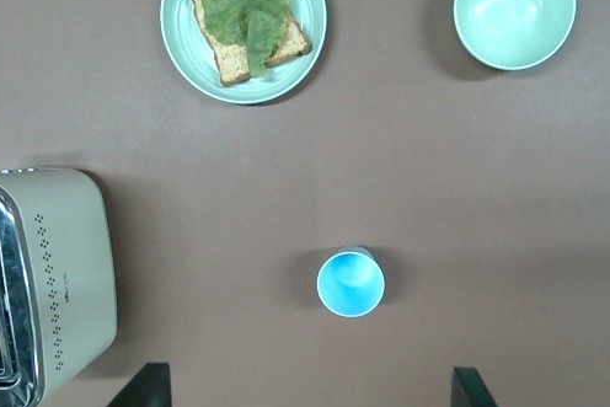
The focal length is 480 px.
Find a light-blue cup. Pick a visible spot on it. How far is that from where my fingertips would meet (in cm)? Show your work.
Where the fingertips would meet: pixel (312, 393), depth ≈ 16.4 cm
Light-blue cup: pixel (351, 280), depth ≈ 61.7 cm
Forward = object depth − fingertip depth = 61.7 − 16.4 = 45.3 cm
Right of the fingertips ≈ 2.2 cm
Down from the fingertips ≈ 2.5 cm
Distance = √(forward² + right² + down²) = √(45.3² + 2.2² + 2.5²) = 45.4 cm
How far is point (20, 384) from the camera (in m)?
0.474
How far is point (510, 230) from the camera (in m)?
0.615
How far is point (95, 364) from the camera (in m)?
0.655
